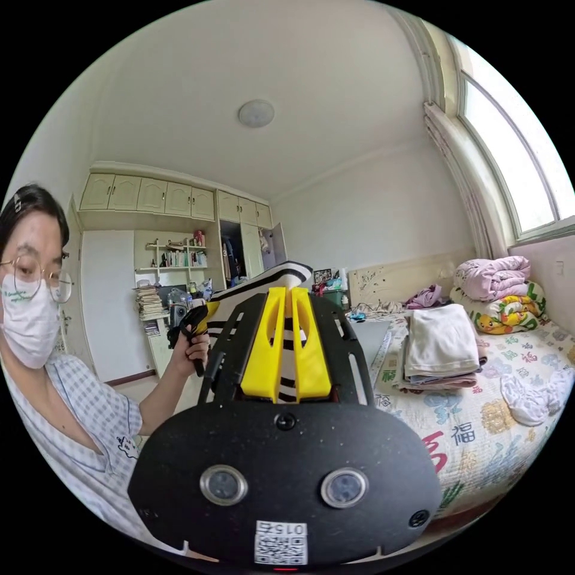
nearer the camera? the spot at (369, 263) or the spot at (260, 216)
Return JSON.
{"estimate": "spot at (369, 263)"}
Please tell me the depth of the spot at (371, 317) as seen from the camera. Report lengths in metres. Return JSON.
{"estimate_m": 2.16}
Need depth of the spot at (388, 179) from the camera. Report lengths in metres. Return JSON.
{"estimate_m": 2.33}
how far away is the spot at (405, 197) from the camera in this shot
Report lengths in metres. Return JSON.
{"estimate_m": 2.22}
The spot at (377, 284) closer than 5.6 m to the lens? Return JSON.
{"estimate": true}
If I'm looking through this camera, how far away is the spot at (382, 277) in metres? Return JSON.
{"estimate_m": 2.57}
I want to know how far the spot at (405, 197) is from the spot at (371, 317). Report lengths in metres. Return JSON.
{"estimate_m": 2.13}
